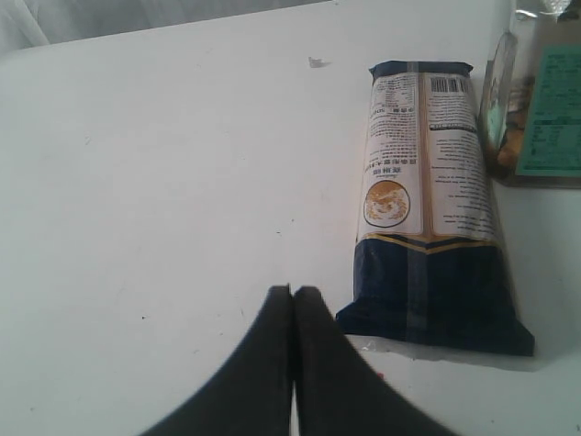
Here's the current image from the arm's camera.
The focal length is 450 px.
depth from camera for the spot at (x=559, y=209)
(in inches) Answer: Roughly 12 inches.
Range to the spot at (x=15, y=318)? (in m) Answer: Its depth is about 0.30 metres.
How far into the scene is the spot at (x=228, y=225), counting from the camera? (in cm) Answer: I'd say 34 centimetres.
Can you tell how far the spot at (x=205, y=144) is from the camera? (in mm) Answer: Depth: 425 millimetres.
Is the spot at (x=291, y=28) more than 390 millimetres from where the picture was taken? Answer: yes
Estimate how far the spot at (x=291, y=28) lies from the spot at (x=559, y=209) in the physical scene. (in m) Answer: Roughly 0.43 metres.
